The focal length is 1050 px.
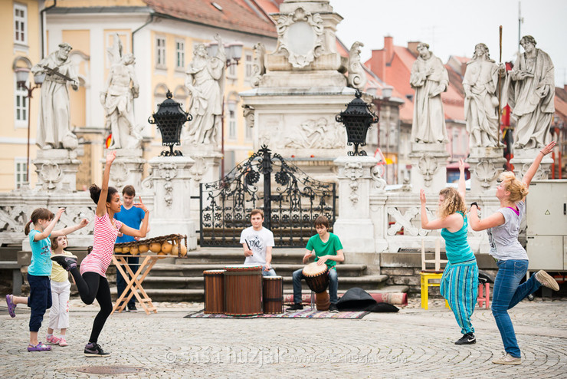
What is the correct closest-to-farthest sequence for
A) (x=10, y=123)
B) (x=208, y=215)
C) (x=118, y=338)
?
(x=118, y=338) < (x=208, y=215) < (x=10, y=123)

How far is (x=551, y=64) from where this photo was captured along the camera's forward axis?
1841cm

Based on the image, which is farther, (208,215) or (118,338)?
(208,215)

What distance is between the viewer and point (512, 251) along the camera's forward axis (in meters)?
10.2

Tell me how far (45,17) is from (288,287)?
35.7m

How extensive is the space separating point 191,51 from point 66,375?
44.9 meters

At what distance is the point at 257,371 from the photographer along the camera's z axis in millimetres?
9789

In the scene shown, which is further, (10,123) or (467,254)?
(10,123)

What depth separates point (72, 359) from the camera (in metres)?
10.5

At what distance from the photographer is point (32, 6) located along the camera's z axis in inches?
1874

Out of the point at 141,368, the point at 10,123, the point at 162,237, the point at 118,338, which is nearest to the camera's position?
the point at 141,368

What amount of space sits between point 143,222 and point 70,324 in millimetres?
1675

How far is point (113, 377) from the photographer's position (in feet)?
31.2

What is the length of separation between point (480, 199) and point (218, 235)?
485cm

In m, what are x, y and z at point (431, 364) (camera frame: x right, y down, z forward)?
(1.42, 1.67, 10.12)

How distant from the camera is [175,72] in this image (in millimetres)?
53344

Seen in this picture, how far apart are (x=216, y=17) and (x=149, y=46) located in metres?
5.13

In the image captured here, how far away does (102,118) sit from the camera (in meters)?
51.2

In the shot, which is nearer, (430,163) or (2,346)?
(2,346)

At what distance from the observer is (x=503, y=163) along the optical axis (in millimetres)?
19203

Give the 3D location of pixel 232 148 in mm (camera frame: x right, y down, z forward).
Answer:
(-2808, -2259, 58094)

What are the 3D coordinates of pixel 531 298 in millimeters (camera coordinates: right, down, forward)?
(3813, 1668, 16219)

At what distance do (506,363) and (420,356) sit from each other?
0.97 meters
